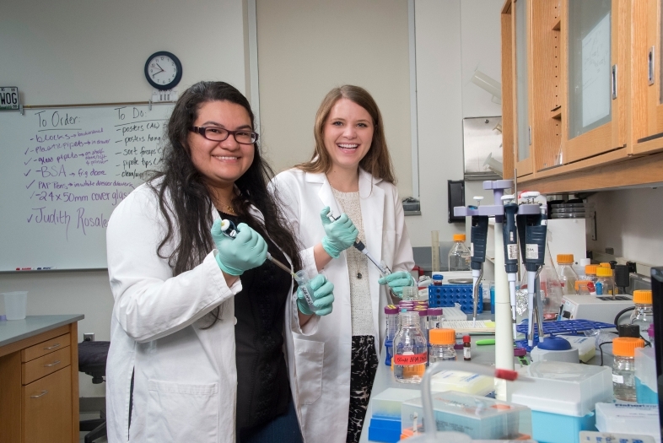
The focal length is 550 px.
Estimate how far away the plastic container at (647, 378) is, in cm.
89.9
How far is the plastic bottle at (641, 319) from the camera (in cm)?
121.5
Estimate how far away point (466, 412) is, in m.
0.722
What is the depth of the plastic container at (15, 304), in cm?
266.8
